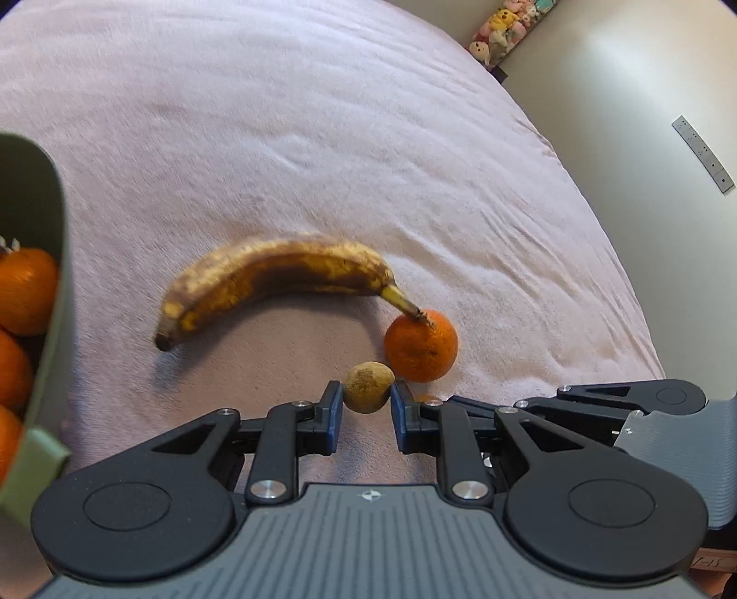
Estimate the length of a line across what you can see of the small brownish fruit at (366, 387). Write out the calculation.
Physical size ≈ 2.5 cm
Opposite edges: (357, 412), (376, 361)
Size in the image = √((376 - 357)² + (412 - 361)²) = 54 px
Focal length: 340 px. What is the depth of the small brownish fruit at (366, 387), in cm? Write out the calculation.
Depth = focal length × physical size / size in the image = 340 × 2.5 / 54 = 15.7 cm
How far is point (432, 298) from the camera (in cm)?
27.1
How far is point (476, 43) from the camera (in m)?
1.695
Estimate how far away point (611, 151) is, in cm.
128.7
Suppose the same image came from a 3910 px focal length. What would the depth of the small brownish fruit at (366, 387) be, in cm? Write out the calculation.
Depth = focal length × physical size / size in the image = 3910 × 2.5 / 54 = 181.0 cm
